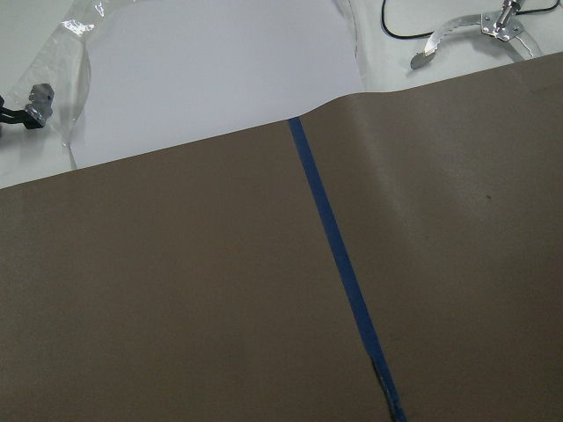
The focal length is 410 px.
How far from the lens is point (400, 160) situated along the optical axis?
325 millimetres

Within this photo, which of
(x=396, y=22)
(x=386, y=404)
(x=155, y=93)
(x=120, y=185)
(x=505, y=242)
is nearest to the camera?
(x=386, y=404)

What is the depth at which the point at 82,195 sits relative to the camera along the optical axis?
1.079 ft

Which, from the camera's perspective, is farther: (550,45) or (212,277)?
(550,45)

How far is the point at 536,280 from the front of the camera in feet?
0.909

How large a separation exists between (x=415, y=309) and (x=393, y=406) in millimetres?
63

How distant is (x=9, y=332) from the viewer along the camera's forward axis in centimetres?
28.4

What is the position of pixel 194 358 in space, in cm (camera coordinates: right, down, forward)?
(-5.7, 9.5, 26.9)

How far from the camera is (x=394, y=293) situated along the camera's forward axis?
279 millimetres

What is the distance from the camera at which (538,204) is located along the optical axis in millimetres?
301

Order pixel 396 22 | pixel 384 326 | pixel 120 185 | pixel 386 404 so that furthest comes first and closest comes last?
pixel 396 22 → pixel 120 185 → pixel 384 326 → pixel 386 404

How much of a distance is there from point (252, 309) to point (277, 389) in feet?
0.178

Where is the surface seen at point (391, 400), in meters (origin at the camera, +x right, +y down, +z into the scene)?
(0.067, 0.115, 0.250)

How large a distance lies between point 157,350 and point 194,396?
4.0cm

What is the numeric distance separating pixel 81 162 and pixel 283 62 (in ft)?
0.866

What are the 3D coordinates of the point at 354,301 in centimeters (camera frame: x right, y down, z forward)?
(5.0, 6.0, 27.9)

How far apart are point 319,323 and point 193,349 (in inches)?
3.37

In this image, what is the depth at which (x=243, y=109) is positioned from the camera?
476 millimetres

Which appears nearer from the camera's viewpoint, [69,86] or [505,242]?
[505,242]

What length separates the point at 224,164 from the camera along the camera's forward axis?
0.333 m

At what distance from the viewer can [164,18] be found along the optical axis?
55.3 cm

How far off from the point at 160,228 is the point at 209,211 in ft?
0.129
